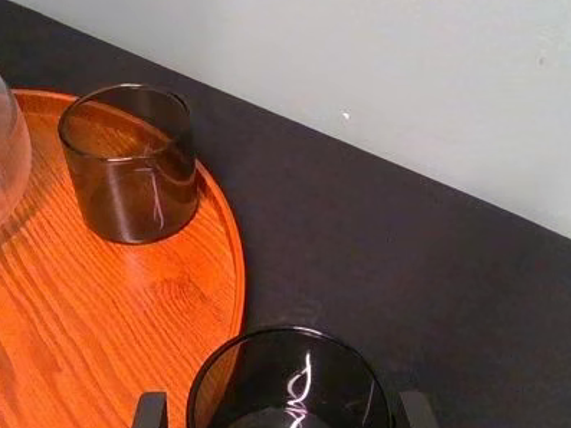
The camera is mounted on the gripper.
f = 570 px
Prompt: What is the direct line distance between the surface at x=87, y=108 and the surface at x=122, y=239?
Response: 7.1 cm

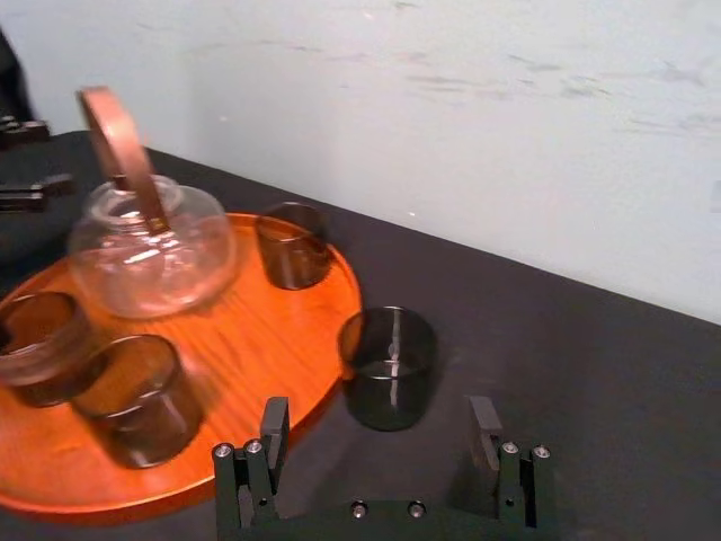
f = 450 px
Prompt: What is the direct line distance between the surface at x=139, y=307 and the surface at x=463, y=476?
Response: 28.8 cm

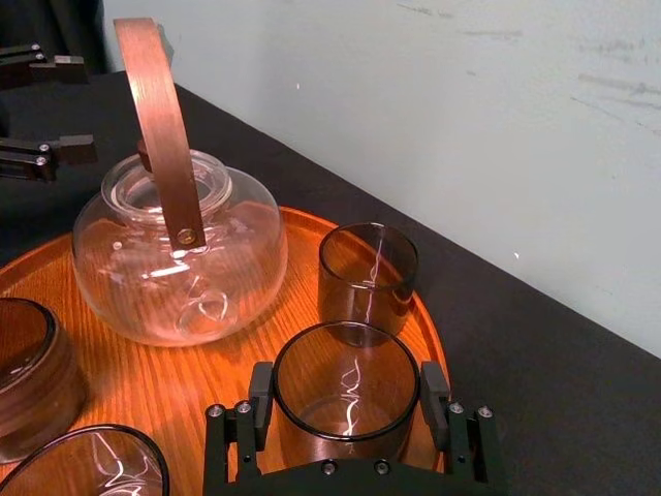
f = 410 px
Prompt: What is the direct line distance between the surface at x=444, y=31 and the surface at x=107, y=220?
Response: 27.7 cm

